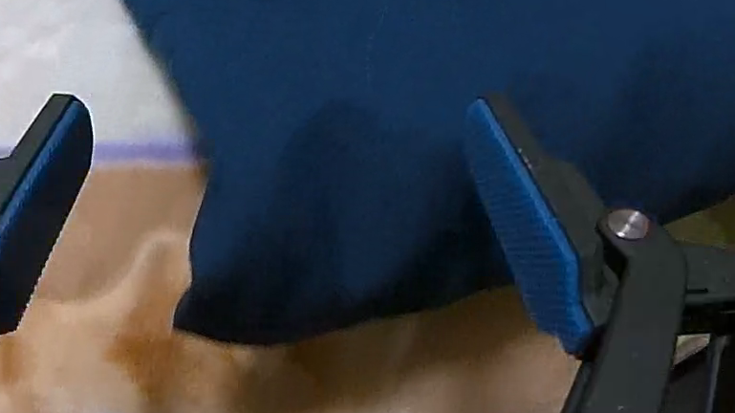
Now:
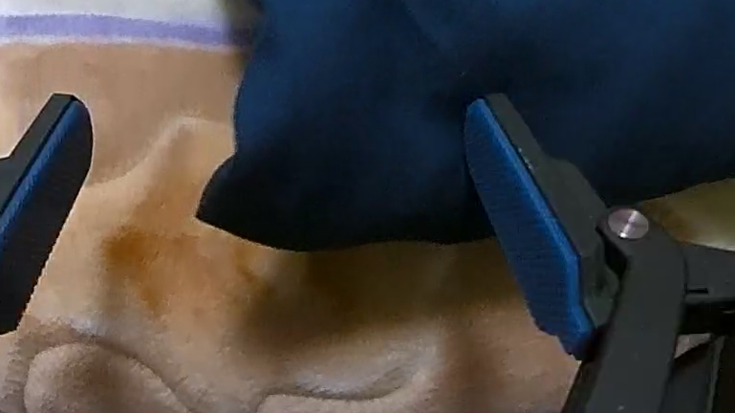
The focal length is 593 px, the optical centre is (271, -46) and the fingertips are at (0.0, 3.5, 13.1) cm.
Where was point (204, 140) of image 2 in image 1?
[178, 253]
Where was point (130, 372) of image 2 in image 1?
out of view
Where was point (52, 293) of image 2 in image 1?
[64, 390]
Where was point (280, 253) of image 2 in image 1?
[255, 347]
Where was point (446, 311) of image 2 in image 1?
[414, 374]
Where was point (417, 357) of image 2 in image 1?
out of view
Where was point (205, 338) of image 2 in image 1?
out of view
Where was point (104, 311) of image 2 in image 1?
[112, 406]
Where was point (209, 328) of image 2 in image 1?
[205, 411]
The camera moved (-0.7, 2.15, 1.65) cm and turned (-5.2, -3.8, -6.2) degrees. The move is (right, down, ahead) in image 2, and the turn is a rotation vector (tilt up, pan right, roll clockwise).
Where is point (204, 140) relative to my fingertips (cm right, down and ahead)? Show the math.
In image 1: (178, 253)
Lens distortion: too large to triangulate
Depth: about 15.8 cm
Right of the camera: about -1.9 cm
Down from the camera: about 5.1 cm
Offset = (right, down, depth) - fingertips = (-1.9, 5.1, 15.8) - (0.0, 3.5, 13.1) = (-1.9, 1.6, 2.7) cm
Between the fingers? no
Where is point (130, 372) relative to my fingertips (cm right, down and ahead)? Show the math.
In image 1: out of view, so can't triangulate
Depth: about 11.3 cm
Right of the camera: about -3.4 cm
Down from the camera: about 10.0 cm
Offset = (right, down, depth) - fingertips = (-3.4, 10.0, 11.3) - (0.0, 3.5, 13.1) = (-3.4, 6.5, -1.8) cm
Between the fingers? no
